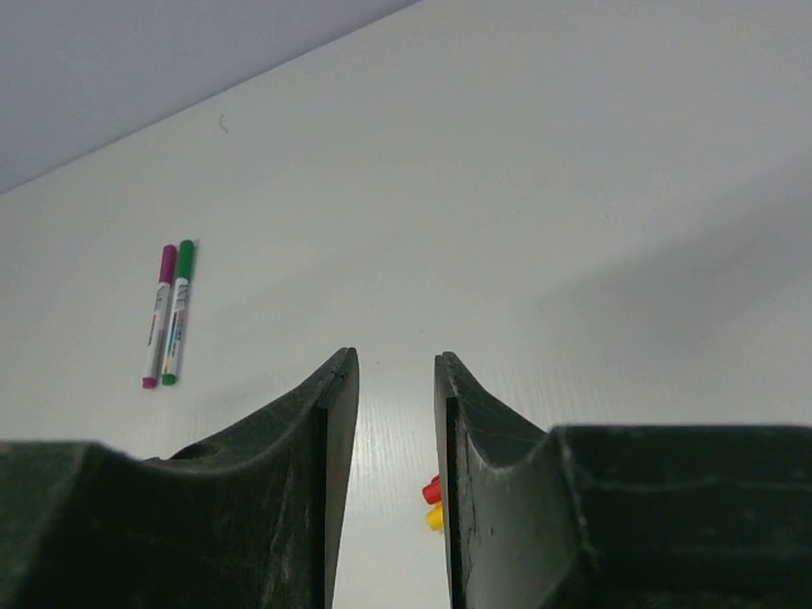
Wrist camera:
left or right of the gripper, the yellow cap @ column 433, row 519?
right
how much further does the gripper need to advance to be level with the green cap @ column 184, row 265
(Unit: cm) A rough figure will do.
24
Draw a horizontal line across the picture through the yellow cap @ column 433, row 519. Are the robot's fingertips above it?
yes
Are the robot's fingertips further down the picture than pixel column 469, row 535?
no
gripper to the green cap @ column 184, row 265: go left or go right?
left
